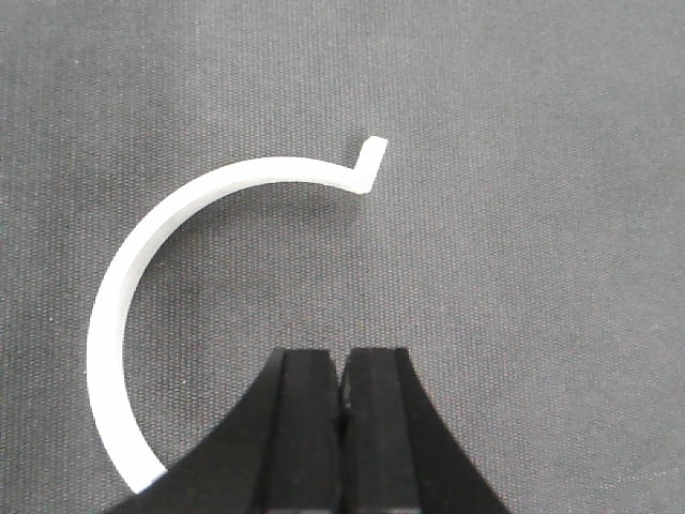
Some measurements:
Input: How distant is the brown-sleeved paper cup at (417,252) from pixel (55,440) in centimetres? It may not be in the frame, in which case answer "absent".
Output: absent
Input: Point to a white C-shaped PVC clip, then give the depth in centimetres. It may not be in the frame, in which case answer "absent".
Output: (108,311), 20.8 centimetres
